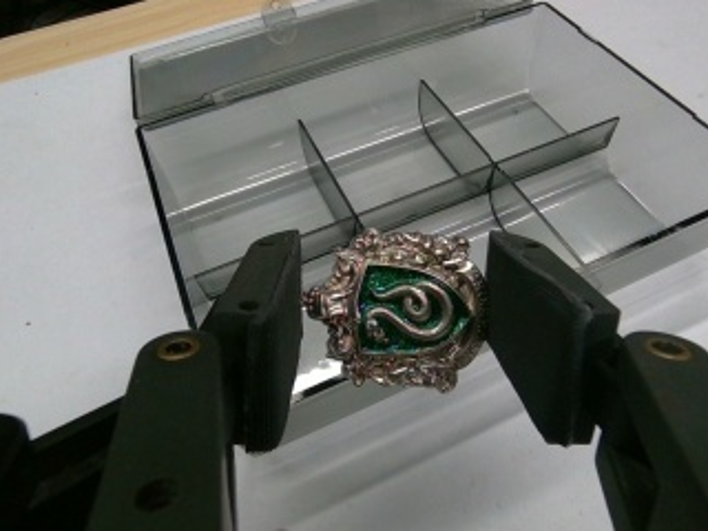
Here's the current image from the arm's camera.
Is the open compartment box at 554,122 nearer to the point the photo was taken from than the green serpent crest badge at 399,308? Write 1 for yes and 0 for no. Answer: 0
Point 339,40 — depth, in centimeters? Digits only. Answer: 27.1
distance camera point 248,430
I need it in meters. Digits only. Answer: 0.074
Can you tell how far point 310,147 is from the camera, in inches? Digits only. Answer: 7.8
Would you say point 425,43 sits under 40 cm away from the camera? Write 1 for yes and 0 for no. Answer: 1
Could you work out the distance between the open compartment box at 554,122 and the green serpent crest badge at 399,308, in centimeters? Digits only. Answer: 18.2
